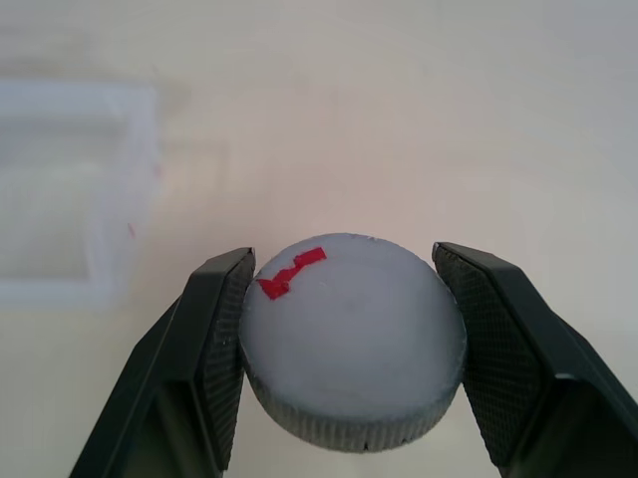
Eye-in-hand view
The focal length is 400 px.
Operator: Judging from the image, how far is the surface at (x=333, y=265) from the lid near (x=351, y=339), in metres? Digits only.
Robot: 0.02
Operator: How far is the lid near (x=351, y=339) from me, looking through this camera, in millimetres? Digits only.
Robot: 75
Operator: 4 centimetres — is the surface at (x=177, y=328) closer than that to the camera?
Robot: No
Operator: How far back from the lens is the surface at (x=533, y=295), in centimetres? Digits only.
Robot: 7
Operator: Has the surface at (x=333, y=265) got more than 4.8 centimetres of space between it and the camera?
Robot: Yes
